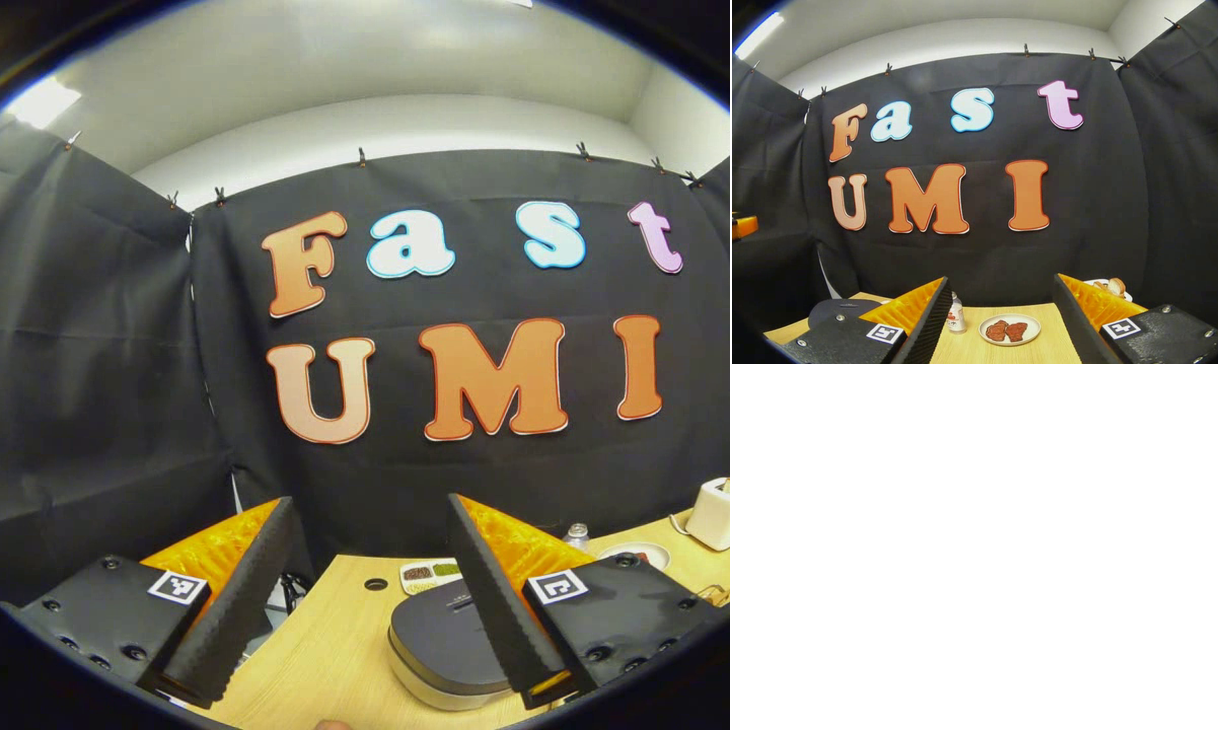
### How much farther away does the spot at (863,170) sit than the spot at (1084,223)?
0.152 m

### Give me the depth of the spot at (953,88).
0.886 m

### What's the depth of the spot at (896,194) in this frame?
0.853 m

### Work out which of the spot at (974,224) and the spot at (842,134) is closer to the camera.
the spot at (974,224)

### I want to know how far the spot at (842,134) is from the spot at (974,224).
0.884 m

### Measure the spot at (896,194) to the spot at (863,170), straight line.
0.242 m

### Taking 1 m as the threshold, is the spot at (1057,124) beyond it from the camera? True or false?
false

